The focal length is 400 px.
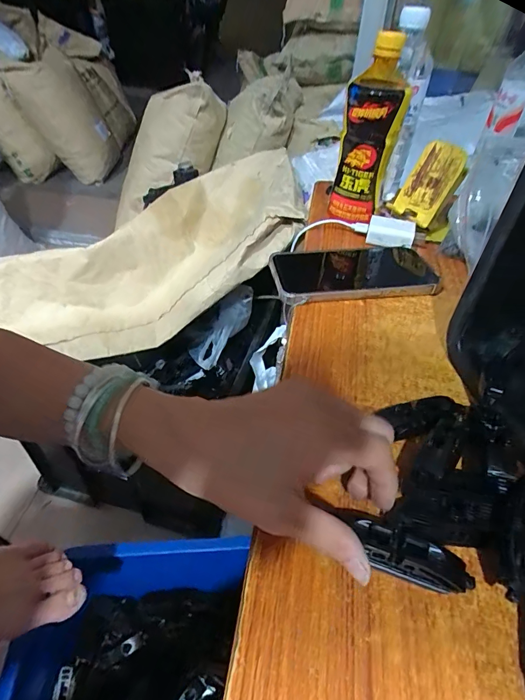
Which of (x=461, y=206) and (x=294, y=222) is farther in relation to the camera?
(x=294, y=222)

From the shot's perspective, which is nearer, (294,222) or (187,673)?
(187,673)

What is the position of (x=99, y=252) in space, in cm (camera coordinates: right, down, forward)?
(-30.1, -18.1, 73.8)

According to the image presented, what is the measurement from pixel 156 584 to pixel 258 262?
1.645 ft

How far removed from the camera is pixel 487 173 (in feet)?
1.479

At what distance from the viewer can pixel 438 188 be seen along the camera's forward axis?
46.2 cm

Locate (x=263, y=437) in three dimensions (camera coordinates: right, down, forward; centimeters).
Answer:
(0.1, 4.2, 19.2)

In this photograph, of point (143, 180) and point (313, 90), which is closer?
point (143, 180)

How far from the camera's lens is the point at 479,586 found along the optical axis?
0.695ft

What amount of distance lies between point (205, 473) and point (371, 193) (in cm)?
41.5

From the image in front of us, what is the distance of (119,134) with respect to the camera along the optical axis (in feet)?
7.921

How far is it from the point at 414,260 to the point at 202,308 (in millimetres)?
351

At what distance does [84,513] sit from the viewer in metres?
0.816

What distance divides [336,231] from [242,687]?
464 mm

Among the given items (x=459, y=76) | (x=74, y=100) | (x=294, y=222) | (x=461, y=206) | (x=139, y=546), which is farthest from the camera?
(x=74, y=100)

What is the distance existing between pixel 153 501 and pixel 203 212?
0.558 m

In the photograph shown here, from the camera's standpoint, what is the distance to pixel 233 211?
77.3 centimetres

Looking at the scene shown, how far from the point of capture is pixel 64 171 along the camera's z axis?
6.654 ft

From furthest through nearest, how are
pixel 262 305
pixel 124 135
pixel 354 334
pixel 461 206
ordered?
pixel 124 135, pixel 262 305, pixel 461 206, pixel 354 334

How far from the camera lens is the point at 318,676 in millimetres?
181

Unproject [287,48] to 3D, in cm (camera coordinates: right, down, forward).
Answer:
(11.4, -140.1, 185.4)

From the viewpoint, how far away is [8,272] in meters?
0.739

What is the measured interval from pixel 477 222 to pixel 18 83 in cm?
218.1
